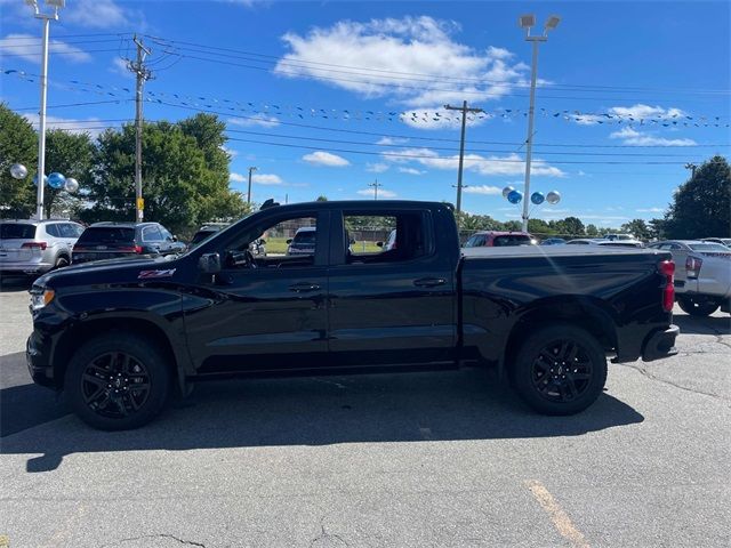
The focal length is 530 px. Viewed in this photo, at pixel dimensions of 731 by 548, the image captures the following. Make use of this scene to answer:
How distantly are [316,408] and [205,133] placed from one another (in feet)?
191

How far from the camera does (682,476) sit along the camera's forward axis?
368cm

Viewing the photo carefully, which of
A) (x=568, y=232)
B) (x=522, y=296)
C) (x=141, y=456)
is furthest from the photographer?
(x=568, y=232)

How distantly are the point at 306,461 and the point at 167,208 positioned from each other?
43158 mm

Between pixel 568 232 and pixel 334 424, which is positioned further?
pixel 568 232

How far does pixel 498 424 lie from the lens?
465cm

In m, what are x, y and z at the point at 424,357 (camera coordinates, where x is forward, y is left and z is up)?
(4.74, -0.53, -0.75)

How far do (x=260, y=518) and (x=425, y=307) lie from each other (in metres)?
2.21

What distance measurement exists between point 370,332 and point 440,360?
70cm

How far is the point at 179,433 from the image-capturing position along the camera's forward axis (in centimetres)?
443

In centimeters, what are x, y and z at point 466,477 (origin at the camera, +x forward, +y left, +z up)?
(366, -70, -141)

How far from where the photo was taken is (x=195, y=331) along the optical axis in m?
4.43

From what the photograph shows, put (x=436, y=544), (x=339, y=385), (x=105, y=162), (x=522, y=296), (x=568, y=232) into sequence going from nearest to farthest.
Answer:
(x=436, y=544) < (x=522, y=296) < (x=339, y=385) < (x=105, y=162) < (x=568, y=232)

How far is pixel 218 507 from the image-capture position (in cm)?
328

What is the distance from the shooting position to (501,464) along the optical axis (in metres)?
3.88

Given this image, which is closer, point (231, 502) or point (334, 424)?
point (231, 502)

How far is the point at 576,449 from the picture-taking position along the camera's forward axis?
4.14m

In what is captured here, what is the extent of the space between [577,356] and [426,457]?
179 cm

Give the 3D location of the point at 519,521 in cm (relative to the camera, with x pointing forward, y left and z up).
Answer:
(311, -90, -145)

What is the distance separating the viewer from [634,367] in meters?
6.63

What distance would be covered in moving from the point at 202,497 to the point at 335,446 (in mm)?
1106

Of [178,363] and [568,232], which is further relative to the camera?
[568,232]

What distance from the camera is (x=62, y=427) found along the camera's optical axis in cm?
453
